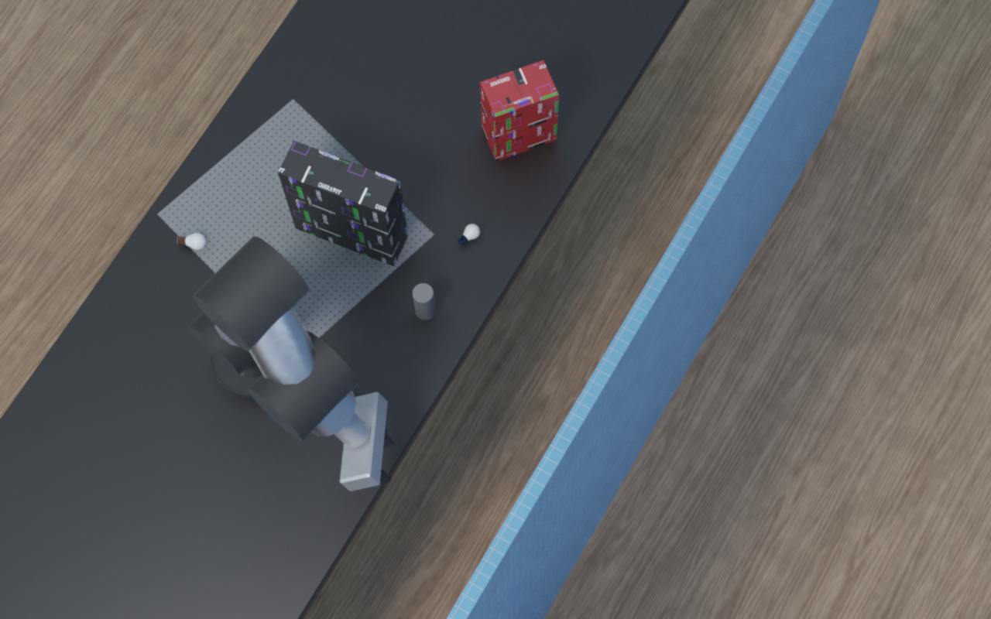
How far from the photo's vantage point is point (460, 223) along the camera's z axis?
2.665 metres

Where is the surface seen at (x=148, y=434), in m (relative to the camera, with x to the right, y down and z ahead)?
(-0.520, 0.187, 2.555)

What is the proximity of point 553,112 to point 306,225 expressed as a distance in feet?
1.367

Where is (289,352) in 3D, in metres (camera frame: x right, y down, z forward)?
(-0.263, 0.055, 2.179)

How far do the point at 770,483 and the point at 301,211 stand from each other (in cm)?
110.0

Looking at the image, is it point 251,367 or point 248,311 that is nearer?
point 248,311

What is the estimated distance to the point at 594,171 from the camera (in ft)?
11.087

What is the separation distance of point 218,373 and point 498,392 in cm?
80.0

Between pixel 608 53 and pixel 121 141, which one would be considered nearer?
pixel 608 53

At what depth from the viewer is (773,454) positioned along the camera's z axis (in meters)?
3.181

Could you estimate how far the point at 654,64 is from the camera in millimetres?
3458

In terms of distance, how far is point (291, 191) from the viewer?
2514 millimetres

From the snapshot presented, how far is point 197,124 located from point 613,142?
2.743 feet

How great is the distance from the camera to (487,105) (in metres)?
2.582

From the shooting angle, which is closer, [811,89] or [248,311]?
[248,311]

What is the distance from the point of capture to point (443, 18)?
9.146 feet

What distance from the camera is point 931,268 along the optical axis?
10.837 feet
